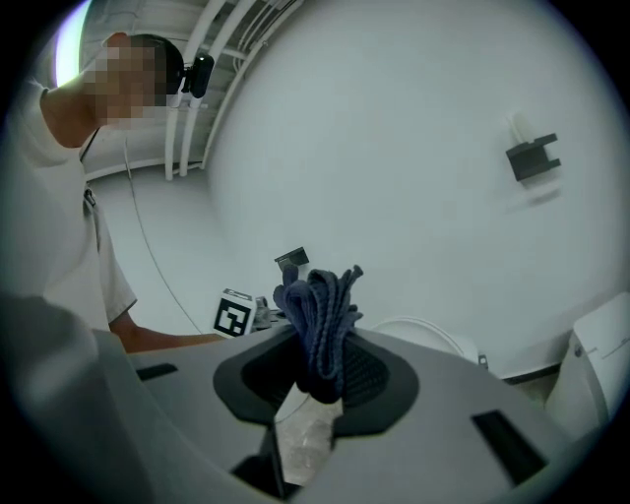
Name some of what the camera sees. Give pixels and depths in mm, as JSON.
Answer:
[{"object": "cloth", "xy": [321, 315], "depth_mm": 94}]

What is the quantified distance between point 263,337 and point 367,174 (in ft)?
1.989

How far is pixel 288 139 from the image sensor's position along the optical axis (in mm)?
673

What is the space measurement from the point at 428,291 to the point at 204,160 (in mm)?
2380

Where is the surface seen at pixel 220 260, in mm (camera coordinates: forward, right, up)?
(1506, -1114, -84)

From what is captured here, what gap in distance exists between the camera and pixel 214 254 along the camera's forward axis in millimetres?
1479

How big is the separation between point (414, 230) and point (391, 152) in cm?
29.7

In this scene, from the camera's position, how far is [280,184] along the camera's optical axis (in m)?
0.801

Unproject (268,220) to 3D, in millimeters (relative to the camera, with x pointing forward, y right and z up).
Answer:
(958, -336, 215)

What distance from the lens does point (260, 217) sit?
3.283ft

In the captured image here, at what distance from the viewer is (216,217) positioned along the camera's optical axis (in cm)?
157.2

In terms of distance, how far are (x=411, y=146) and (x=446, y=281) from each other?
0.497 metres

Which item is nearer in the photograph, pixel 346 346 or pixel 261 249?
pixel 346 346

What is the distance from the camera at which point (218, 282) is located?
1.433m

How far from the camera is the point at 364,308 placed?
27.78 inches

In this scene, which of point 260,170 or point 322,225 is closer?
point 322,225

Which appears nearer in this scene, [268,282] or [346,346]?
[346,346]

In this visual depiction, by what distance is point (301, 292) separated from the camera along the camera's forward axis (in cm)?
10.0
